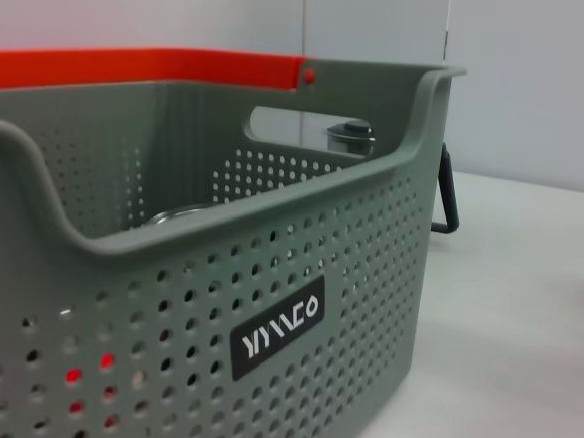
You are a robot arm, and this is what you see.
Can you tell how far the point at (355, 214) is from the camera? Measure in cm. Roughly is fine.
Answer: about 26 cm
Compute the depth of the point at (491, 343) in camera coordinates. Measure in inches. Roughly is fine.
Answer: about 17 in
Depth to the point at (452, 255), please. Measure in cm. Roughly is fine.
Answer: about 61 cm
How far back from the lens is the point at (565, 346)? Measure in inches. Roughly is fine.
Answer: about 17 in
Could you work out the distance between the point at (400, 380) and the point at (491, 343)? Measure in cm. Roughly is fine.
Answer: about 10 cm
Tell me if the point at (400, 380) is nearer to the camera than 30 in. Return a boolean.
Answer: true
